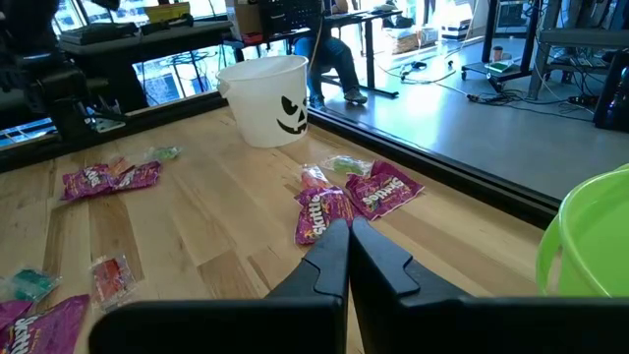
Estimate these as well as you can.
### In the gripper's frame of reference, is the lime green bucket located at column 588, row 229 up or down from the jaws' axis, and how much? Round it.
Move the gripper 3 cm down.

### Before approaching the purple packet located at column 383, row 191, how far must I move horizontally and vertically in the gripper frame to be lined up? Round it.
Move 6 cm right and 9 cm down.

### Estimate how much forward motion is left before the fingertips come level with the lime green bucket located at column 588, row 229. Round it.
Approximately 5 cm.

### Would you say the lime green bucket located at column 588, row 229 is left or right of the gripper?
Hmm, right.

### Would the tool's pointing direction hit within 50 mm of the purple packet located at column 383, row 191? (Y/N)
N

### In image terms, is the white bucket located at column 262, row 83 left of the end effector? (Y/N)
Y

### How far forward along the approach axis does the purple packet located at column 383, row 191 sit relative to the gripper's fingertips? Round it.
24 cm forward.

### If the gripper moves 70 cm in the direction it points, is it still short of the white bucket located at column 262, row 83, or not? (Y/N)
N

